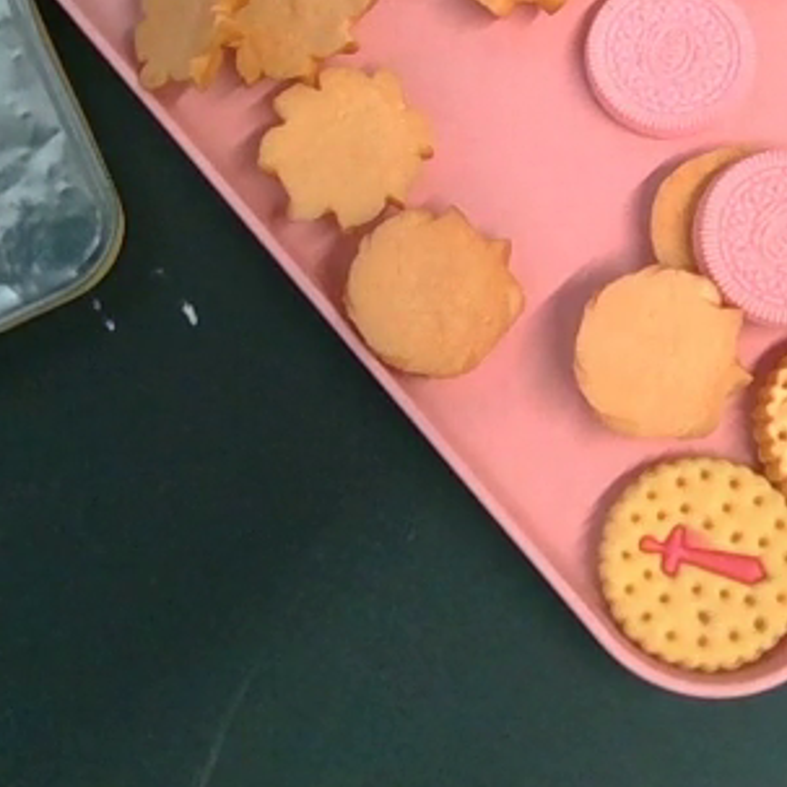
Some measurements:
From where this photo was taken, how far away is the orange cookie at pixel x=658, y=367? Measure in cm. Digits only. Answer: 26.5
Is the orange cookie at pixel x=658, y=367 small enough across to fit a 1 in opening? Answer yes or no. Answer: no
